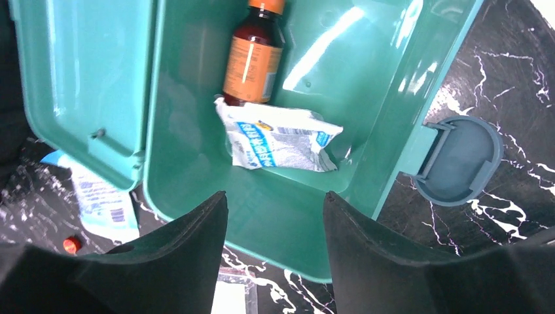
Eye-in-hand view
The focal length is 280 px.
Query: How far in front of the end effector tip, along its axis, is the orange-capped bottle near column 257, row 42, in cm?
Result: 13.8 cm
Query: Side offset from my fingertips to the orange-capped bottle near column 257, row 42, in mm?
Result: 13 mm left
